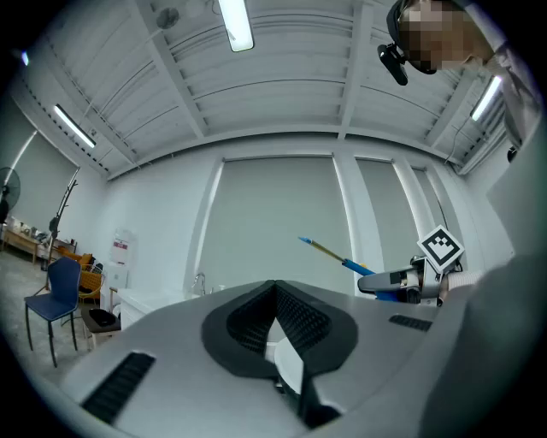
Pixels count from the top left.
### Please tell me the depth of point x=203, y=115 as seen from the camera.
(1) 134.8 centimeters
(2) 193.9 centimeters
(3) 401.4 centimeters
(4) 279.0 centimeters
(1) 134.8 centimeters

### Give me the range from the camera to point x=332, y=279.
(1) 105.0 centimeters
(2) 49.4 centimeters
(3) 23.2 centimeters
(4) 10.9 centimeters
(1) 105.0 centimeters

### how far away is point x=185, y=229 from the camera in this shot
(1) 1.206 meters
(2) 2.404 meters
(1) 1.206 meters

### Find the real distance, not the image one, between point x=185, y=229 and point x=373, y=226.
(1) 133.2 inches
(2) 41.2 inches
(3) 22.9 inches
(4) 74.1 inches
(4) 74.1 inches

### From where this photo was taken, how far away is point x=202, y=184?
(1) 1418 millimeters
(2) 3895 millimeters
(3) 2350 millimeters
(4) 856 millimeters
(1) 1418 millimeters

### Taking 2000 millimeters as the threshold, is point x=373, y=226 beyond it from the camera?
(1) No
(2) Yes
(1) No

